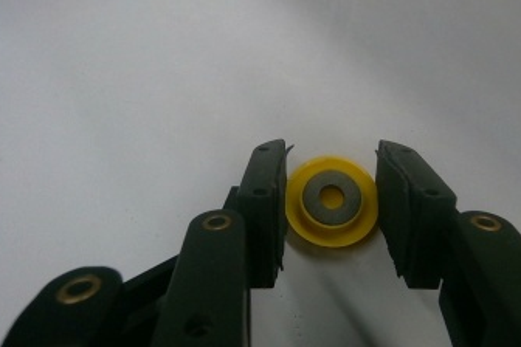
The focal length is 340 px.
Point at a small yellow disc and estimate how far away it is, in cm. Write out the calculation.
Location: (340, 234)
Edge pixels: (331, 157), (331, 247)
Apparent span = 247 − 157 = 90 px
True span ≈ 2.5 cm
Distance = focal length × true span ÷ apparent span = 340 × 2.5 ÷ 90 = 9.4 cm
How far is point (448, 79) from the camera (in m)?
0.135
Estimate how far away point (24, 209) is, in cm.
10.5
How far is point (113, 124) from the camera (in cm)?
12.1
